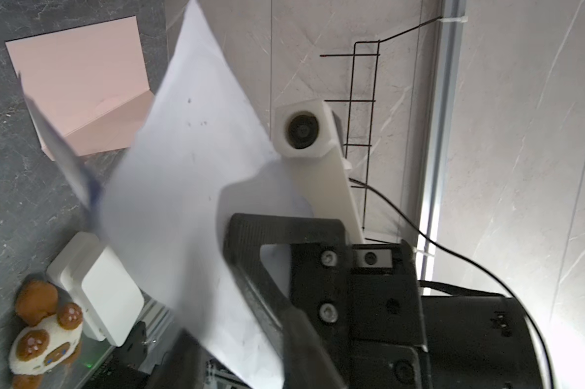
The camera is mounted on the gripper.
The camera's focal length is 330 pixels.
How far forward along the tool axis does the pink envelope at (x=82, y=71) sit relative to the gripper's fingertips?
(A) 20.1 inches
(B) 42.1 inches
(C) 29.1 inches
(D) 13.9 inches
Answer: D
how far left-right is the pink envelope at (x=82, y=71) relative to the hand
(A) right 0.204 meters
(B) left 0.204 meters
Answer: B
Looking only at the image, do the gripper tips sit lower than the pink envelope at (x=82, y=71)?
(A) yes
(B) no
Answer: A
